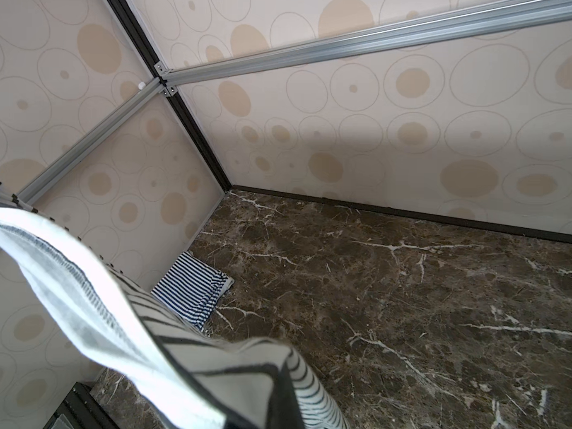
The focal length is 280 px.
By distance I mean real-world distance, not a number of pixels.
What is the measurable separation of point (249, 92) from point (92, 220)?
522mm

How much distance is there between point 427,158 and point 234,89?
0.50 m

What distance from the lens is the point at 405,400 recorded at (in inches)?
3.45

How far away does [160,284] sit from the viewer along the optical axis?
0.83 m

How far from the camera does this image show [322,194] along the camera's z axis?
0.90 meters

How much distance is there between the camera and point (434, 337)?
565 mm

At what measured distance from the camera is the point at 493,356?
52.3 cm

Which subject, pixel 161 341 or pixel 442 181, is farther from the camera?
pixel 442 181

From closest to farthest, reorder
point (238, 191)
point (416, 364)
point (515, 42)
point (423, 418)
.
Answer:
point (423, 418) < point (515, 42) < point (416, 364) < point (238, 191)

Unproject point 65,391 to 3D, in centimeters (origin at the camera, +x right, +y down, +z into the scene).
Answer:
(-58.9, 44.1, 70.6)

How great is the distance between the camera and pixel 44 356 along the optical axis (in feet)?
2.14

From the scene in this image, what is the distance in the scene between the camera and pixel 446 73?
1.658 feet

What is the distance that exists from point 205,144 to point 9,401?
0.81m

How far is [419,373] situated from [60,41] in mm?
983

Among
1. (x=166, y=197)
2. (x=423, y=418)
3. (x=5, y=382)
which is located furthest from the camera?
(x=166, y=197)

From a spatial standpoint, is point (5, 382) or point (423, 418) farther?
point (5, 382)

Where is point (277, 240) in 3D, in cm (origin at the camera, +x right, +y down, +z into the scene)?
(-2.7, 7.1, 82.4)

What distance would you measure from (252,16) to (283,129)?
10.53 inches

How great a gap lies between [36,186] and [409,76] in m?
0.80

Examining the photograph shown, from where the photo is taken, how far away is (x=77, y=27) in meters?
0.60

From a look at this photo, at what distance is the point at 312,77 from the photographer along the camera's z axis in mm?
616

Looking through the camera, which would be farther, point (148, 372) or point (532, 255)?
point (532, 255)

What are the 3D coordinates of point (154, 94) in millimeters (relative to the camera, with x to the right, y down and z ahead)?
(-380, -323, 765)
